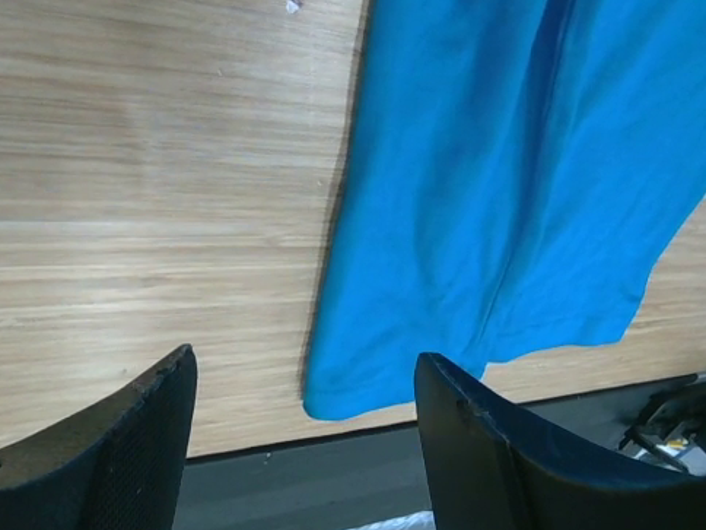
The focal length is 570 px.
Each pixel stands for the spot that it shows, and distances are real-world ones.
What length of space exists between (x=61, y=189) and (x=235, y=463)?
0.579 feet

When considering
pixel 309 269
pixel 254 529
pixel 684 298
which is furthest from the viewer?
pixel 684 298

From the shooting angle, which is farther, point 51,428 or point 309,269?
point 309,269

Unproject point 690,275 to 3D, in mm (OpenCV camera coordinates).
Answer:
(205, 7, 357)

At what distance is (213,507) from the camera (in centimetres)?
30.5

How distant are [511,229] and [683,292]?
0.182 meters

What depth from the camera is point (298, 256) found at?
0.221m

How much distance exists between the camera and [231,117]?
6.90 inches

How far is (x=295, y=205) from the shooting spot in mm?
206

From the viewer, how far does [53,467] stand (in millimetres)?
68

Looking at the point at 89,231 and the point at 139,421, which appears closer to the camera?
the point at 139,421

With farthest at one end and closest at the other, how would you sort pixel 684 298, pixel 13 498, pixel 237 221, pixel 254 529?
1. pixel 684 298
2. pixel 254 529
3. pixel 237 221
4. pixel 13 498

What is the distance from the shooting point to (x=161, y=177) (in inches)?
7.01

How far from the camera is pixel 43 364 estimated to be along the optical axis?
0.204m

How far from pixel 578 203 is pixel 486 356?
0.090 meters

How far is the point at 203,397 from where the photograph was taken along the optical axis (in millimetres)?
250

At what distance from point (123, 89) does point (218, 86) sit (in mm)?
27

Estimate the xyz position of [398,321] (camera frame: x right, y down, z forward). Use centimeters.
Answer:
(2.1, 2.6, 26.3)

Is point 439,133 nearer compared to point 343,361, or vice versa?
point 439,133

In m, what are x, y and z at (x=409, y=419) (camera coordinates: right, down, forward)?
(0.032, 0.091, 0.334)

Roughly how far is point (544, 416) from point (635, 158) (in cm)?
20.7

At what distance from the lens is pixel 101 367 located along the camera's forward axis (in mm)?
216
